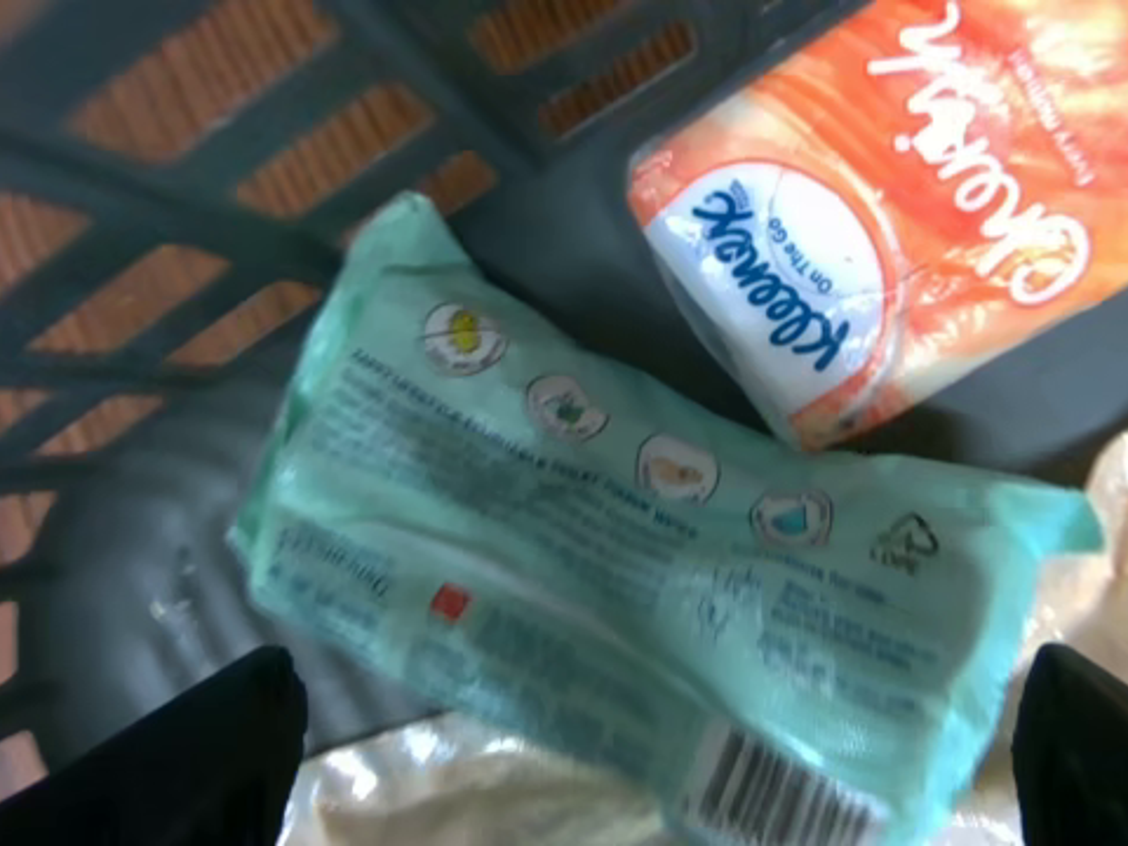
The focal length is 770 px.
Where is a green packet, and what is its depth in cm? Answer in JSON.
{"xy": [720, 607], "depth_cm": 10.9}
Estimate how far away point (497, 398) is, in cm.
11.2
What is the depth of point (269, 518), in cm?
12.3
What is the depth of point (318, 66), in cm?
8.0
